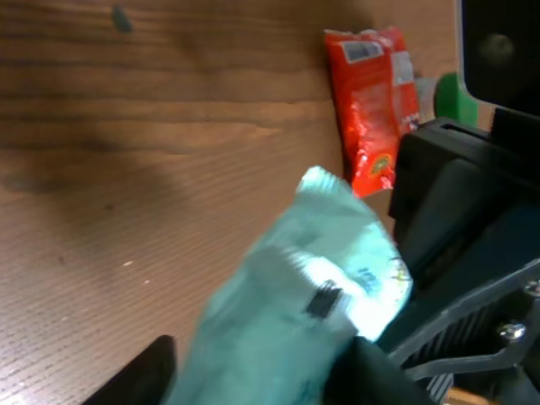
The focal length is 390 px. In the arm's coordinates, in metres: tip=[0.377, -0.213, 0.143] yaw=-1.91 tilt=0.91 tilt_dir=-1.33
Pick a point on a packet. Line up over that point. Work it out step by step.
Packet: pixel (290, 301)
Spot straight below the gripper: (37, 281)
Offset right in the image ≈ -0.006 m (measured in the arm's xy plane; from this camera angle, the point appears right of the landing spot)
Offset up in the image ≈ 0.017 m (measured in the arm's xy plane; from this camera angle, the point appears below the landing spot)
Image right, in the arm's axes = (cos(yaw), sin(yaw)) = (cos(-1.91), sin(-1.91)) = (-0.333, -0.943)
Image up, in the arm's axes = (-sin(yaw), cos(yaw)) = (0.943, -0.333)
Move = offset right × image right + offset up × image up = -0.006 × (-0.333, -0.943) + 0.017 × (0.943, -0.333) = (0.018, 0.000) m
Target = tip + move = (0.377, -0.213) + (0.018, 0.000) = (0.395, -0.213) m
Length of the move = √(0.018² + 0.000²) = 0.018 m
Already lined up (within 0.02 m)? 0.018 < 0.02, so yes
